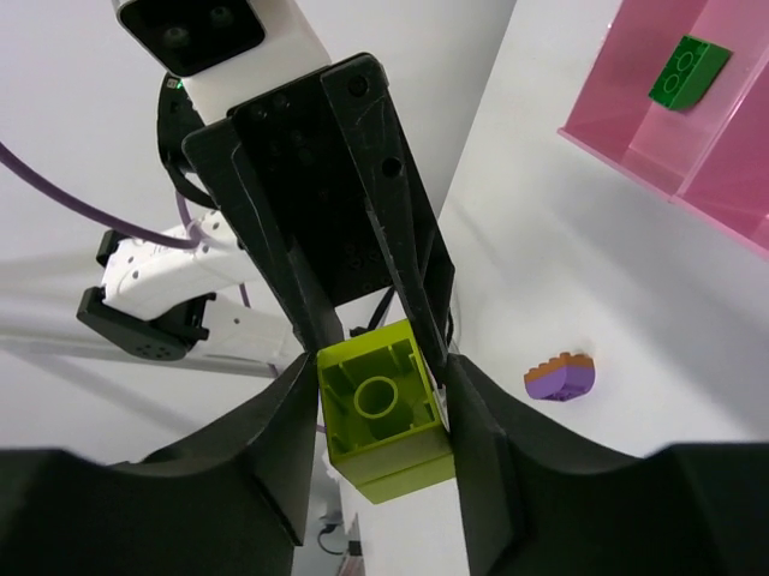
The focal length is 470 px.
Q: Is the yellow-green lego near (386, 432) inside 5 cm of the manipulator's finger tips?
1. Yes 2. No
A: 1
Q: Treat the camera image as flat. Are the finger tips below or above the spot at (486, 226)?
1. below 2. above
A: 1
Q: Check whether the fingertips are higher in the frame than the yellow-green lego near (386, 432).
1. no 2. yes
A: 2
